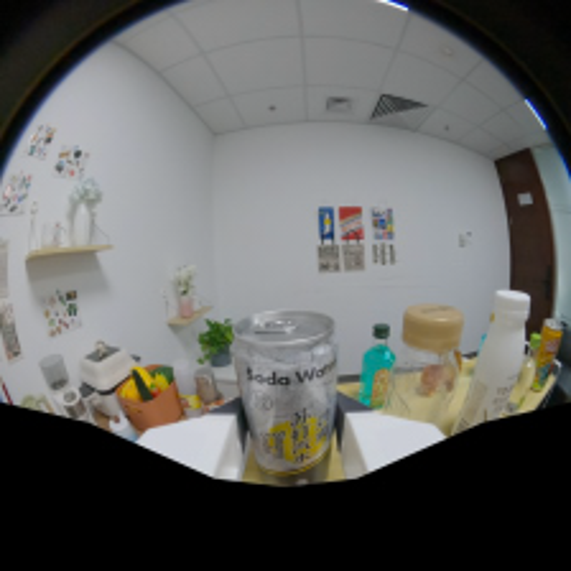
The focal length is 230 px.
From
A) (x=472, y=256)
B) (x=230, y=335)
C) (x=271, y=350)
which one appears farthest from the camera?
(x=472, y=256)

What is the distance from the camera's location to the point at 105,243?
0.699 meters

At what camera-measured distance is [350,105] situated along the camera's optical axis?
1369 mm

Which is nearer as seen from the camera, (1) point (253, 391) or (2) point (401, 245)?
(1) point (253, 391)

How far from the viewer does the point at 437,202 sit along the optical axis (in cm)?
169.8

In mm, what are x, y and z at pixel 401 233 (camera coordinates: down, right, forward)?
(-487, 1047, 1782)

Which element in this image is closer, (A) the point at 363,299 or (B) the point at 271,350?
(B) the point at 271,350

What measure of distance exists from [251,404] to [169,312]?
1.335 m

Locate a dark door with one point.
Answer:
(539, 243)

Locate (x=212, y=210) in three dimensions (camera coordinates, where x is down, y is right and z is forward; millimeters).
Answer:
(-715, -677, 1912)

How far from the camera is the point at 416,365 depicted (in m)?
0.103

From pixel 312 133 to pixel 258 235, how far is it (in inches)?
44.23

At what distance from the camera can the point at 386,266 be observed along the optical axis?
183.8 centimetres

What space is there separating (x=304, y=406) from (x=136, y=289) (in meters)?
1.129

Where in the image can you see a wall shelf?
[65, 251]

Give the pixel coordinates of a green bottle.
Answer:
[378,365]

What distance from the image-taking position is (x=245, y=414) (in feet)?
0.315

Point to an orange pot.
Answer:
(154, 398)

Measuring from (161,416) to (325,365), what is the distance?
0.656 meters

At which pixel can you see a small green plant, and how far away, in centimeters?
(220, 342), 127.9 centimeters

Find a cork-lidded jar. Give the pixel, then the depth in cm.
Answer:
[434,353], 9.5 cm

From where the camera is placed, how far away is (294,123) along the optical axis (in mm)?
1721

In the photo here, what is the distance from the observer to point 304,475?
92mm
